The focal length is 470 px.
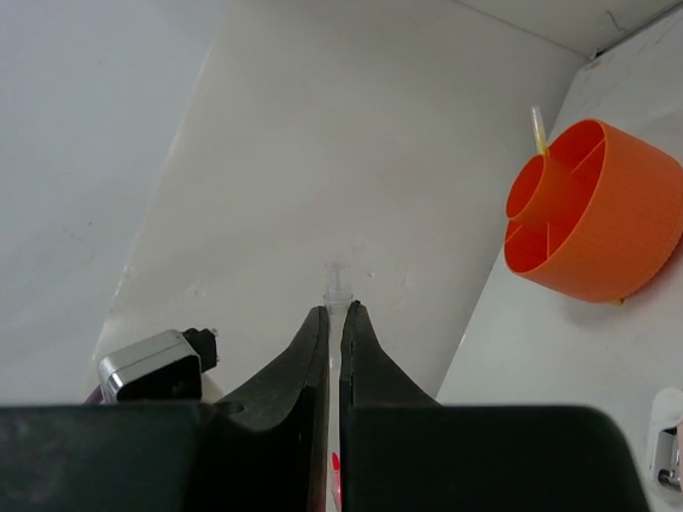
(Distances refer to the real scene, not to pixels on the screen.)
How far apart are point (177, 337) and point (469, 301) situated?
60.0 centimetres

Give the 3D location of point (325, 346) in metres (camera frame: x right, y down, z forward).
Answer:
(-0.004, 0.021, 0.108)

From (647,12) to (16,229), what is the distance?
97.8 centimetres

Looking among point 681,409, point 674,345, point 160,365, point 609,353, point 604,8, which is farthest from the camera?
point 604,8

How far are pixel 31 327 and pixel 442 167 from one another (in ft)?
2.373

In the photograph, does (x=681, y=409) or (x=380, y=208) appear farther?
(x=380, y=208)

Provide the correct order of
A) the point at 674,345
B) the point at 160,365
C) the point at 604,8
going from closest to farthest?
the point at 160,365 → the point at 674,345 → the point at 604,8

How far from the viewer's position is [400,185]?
2.488ft

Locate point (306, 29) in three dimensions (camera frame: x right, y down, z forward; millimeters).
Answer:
(-55, -359, 745)

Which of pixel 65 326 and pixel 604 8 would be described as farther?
pixel 65 326

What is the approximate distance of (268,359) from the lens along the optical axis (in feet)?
2.566

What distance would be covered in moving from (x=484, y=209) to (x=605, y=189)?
42.5 centimetres

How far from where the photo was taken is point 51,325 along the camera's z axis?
31.12 inches

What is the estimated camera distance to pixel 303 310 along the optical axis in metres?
0.775

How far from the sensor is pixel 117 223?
77.8 cm

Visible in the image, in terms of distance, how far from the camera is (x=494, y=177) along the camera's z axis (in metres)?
0.753

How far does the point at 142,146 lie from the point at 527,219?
62.5cm

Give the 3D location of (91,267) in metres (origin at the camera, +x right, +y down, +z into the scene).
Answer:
(-0.409, 0.020, 0.784)

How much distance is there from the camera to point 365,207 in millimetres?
762

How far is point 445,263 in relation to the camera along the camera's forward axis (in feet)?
2.510

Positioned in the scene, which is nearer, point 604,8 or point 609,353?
point 609,353

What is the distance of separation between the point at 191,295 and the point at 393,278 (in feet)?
1.082

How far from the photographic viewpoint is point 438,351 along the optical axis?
0.775 m
